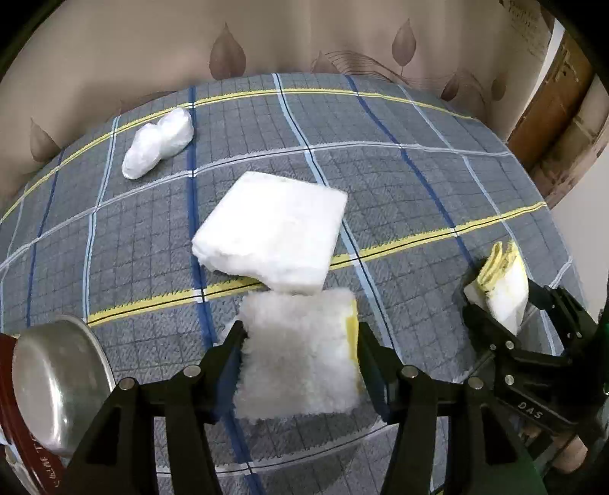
If I'm looking through this camera, how far away is the spot at pixel column 137, row 378?
a) 15.5 cm
b) 10.5 cm
Answer: b)
How far is the spot at pixel column 408, row 312 from where the picture was taken?
a) 3.1 cm
b) 13.9 cm
c) 29.4 cm
d) 6.6 cm
Answer: b)
Which is closer to the camera if you compare the spot at pixel column 445, row 190 and the spot at pixel column 339, row 442?
a) the spot at pixel column 445, row 190
b) the spot at pixel column 339, row 442
Answer: b)
Give me the depth of the white foam block at column 270, row 232.
a) 6.8 cm
b) 3.8 cm
c) 12.3 cm
Answer: c)
How far from the camera would you say the spot at pixel column 464, row 113 is?
a) 46.6 cm
b) 20.3 cm
c) 30.7 cm
Answer: c)
Please estimate how far the spot at pixel column 445, row 190 lies from the white foam block at column 270, row 232.
a) 18.3 cm
b) 12.2 cm
c) 8.1 cm
Answer: a)
